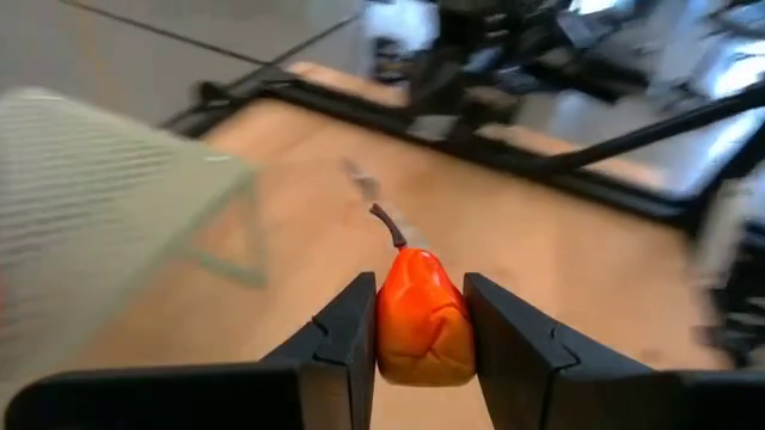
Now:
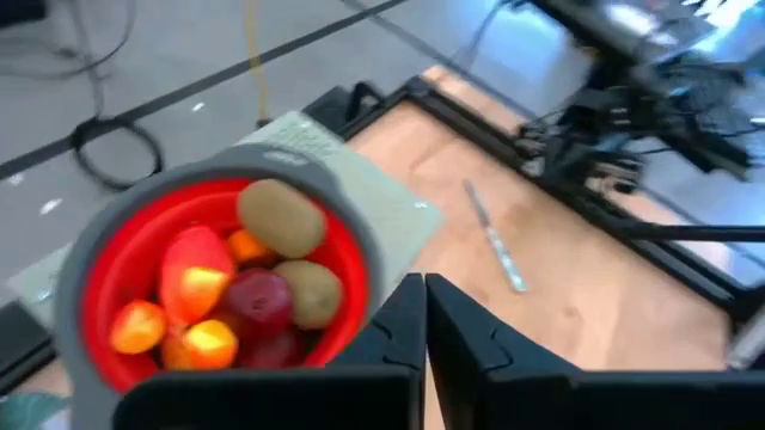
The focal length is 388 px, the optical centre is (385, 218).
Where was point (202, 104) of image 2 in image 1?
hidden
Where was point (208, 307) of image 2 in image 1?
out of view
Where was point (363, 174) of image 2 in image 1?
[138, 139]
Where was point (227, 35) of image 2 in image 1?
[116, 112]
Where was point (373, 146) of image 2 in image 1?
[224, 145]
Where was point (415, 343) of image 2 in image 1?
on the gripper
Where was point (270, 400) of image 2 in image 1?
on the gripper
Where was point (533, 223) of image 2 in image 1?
[435, 187]
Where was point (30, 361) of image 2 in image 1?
out of view
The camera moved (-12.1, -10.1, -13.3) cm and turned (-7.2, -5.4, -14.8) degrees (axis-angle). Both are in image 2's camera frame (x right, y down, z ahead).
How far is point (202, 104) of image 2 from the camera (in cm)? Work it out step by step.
Match in image 1: hidden, so can't triangulate
Depth ≈ 184.3 cm
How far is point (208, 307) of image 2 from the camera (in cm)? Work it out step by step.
Match in image 1: out of view, so can't triangulate
Depth ≈ 24.9 cm
